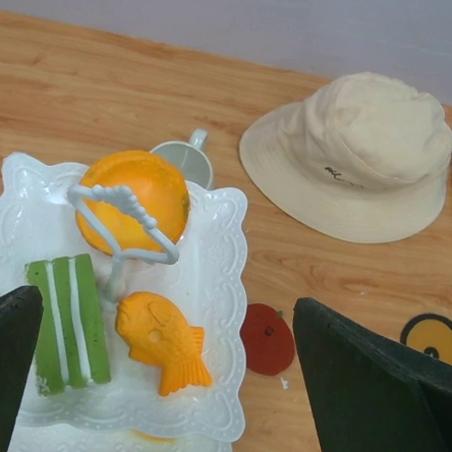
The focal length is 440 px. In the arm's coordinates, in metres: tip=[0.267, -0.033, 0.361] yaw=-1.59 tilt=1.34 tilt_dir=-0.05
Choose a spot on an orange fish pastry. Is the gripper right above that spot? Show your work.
Orange fish pastry: pixel (156, 331)
Spot straight below the gripper: (146, 358)
Error right in the picture ~ 0.004 m
Error up in the picture ~ 0.013 m
Picture right, in the arm's axes = (cos(yaw), sin(yaw)) = (cos(-1.59), sin(-1.59)) = (-0.019, -1.000)
Picture up, in the arm's axes = (-sin(yaw), cos(yaw)) = (1.000, -0.019)
Move = error right * picture right + error up * picture up = 0.004 * (-0.019, -1.000) + 0.013 * (1.000, -0.019) = (0.013, -0.004) m
Goal = tip + move = (0.267, -0.033) + (0.013, -0.004) = (0.280, -0.037) m
Distance to move = sqrt(0.013**2 + (-0.004)**2) = 0.014 m
Lined up (within 0.02 m)? 0.014 < 0.02, so yes
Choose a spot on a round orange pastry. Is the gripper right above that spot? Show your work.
Round orange pastry: pixel (137, 170)
Spot straight below the gripper: (146, 358)
Error right in the picture ~ -0.011 m
Error up in the picture ~ 0.096 m
Picture right, in the arm's axes = (cos(yaw), sin(yaw)) = (cos(-1.59), sin(-1.59)) = (-0.019, -1.000)
Picture up, in the arm's axes = (-sin(yaw), cos(yaw)) = (1.000, -0.019)
Move = error right * picture right + error up * picture up = -0.011 * (-0.019, -1.000) + 0.096 * (1.000, -0.019) = (0.096, 0.009) m
Goal = tip + move = (0.267, -0.033) + (0.096, 0.009) = (0.363, -0.024) m
Distance to move = sqrt(0.096**2 + 0.009**2) = 0.096 m
Lined up (within 0.02 m)? 0.096 >= 0.02, so no
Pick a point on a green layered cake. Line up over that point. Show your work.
Green layered cake: pixel (72, 361)
Spot straight below the gripper: (146, 358)
Error right in the picture ~ -0.036 m
Error up in the picture ~ -0.007 m
Picture right, in the arm's axes = (cos(yaw), sin(yaw)) = (cos(-1.59), sin(-1.59)) = (-0.019, -1.000)
Picture up, in the arm's axes = (-sin(yaw), cos(yaw)) = (1.000, -0.019)
Move = error right * picture right + error up * picture up = -0.036 * (-0.019, -1.000) + (-0.007) * (1.000, -0.019) = (-0.006, 0.036) m
Goal = tip + move = (0.267, -0.033) + (-0.006, 0.036) = (0.261, 0.003) m
Distance to move = sqrt((-0.006)**2 + 0.036**2) = 0.036 m
Lined up to begin with (within 0.02 m)? 0.036 >= 0.02, so no
